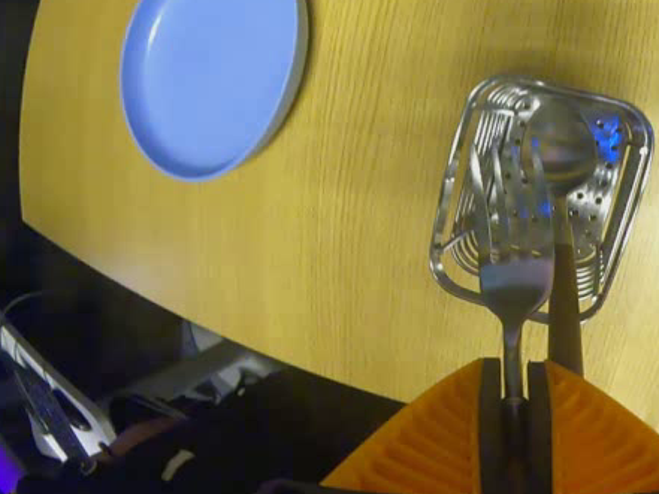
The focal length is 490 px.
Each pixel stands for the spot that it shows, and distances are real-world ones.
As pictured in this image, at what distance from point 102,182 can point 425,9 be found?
1.331 ft

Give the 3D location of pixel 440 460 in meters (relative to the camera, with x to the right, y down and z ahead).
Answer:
(0.019, 0.053, 0.094)

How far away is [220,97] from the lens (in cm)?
37.2

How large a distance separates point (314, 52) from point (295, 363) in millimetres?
291

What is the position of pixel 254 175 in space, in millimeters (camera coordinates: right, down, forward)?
(-61, -61, 385)

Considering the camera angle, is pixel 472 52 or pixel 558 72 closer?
pixel 558 72

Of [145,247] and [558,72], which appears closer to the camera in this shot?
[558,72]

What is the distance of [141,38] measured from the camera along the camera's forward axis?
0.39 m

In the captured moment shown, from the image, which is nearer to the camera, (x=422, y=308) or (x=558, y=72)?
(x=558, y=72)

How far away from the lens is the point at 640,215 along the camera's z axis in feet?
0.77

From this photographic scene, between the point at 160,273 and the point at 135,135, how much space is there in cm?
16.4

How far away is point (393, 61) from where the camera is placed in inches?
11.54

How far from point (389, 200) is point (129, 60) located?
0.29 meters

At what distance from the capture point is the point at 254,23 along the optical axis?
0.34 m

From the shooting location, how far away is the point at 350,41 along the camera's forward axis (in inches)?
12.08

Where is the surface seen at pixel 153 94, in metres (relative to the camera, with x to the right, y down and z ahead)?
(-0.171, -0.143, 0.408)

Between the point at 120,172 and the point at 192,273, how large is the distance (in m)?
0.14

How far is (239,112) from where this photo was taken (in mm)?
363

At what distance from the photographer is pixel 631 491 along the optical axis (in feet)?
0.23

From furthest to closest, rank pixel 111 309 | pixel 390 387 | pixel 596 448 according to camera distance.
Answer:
1. pixel 111 309
2. pixel 390 387
3. pixel 596 448

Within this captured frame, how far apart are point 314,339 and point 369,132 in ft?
0.65

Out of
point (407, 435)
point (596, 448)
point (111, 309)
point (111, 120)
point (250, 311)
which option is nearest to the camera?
point (596, 448)

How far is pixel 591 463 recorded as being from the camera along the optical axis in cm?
8.1
